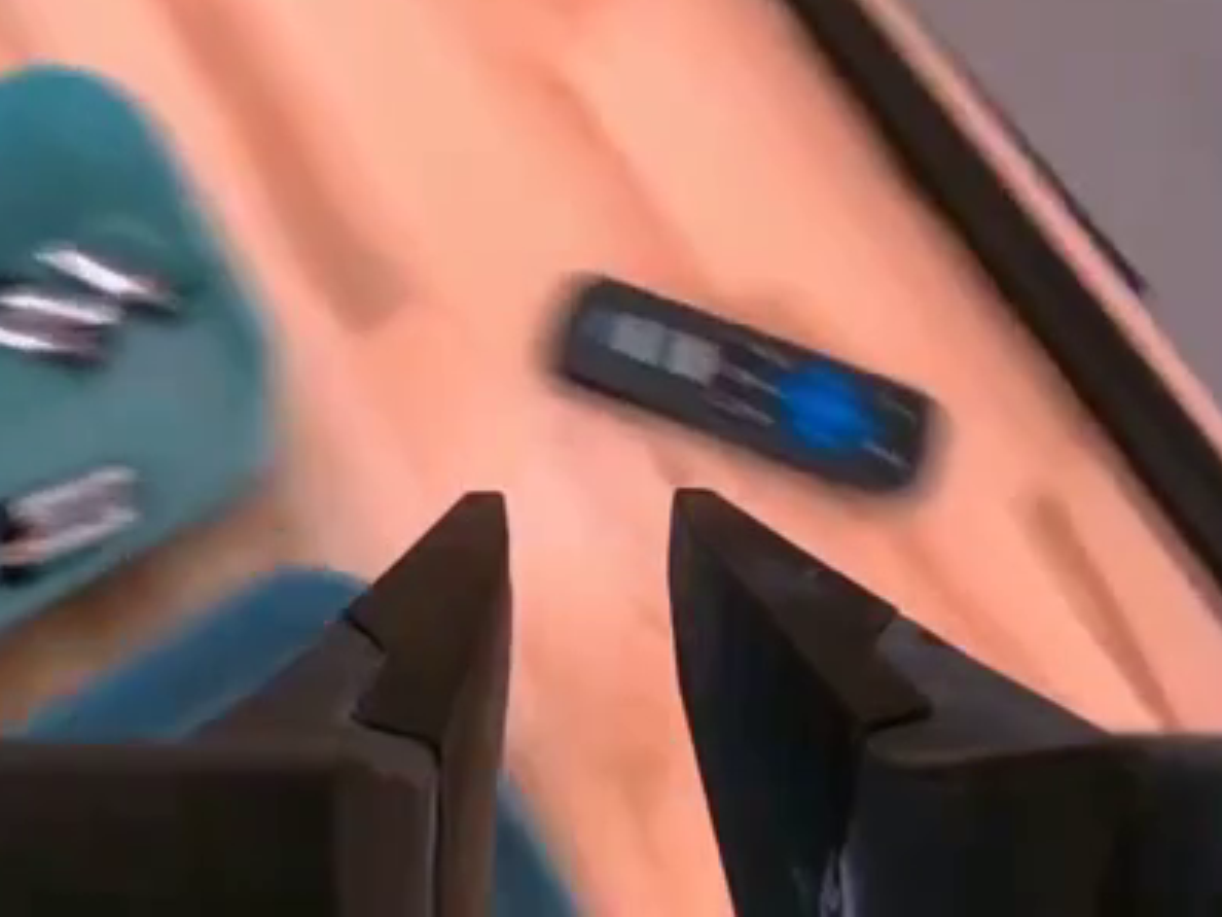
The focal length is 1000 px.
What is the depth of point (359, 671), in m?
0.067
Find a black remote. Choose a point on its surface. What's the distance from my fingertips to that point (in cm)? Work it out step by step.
Where the fingertips would meet: at (585, 543), depth ≈ 10.9 cm
Black remote: at (745, 381), depth ≈ 34.5 cm
Forward = object depth − fingertip depth = 34.5 − 10.9 = 23.6 cm
Right of the fingertips ≈ 7.8 cm
Down from the fingertips ≈ -1.6 cm
Distance = √(forward² + right² + down²) = √(23.6² + 7.8² + (-1.6)²) = 24.9 cm
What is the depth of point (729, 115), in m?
0.401
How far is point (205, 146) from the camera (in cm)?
38.9
